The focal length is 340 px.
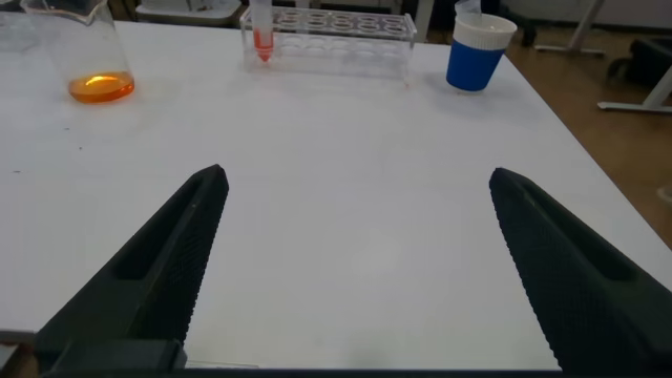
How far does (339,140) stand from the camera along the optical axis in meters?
0.40

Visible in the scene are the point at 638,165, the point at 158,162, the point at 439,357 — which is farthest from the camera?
the point at 638,165

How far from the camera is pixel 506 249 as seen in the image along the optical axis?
291 mm

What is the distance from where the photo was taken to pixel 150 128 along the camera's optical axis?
0.39 m

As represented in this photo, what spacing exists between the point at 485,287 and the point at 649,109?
8.195 feet

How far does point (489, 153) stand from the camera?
39.2cm

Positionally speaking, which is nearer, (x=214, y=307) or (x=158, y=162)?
(x=214, y=307)

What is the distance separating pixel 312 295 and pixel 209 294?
75mm

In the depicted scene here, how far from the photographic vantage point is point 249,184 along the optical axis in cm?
33.3

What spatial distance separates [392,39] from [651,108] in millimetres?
2313

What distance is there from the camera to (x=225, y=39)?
0.59 metres

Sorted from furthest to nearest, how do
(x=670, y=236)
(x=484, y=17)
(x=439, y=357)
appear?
1. (x=670, y=236)
2. (x=484, y=17)
3. (x=439, y=357)

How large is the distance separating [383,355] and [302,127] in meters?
0.27

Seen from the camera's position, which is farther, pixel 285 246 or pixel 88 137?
pixel 88 137

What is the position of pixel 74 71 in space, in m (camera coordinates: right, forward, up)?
(-0.300, 0.391, 0.140)

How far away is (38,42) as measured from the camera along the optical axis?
0.54 m

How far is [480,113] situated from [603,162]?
1623 mm

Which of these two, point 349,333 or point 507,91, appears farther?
point 507,91

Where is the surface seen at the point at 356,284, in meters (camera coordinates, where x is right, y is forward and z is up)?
(0.018, 0.260, -0.070)

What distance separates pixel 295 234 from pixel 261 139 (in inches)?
5.70

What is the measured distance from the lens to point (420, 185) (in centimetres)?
34.6

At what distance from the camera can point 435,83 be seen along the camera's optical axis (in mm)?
512

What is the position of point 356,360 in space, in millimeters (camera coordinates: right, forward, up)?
(15, 219, -109)
